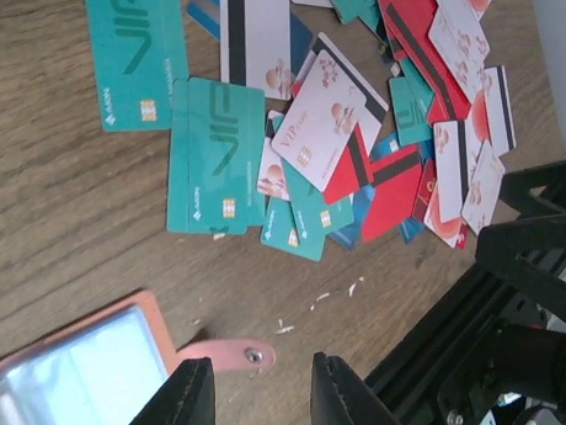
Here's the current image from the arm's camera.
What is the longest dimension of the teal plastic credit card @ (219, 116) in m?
0.088
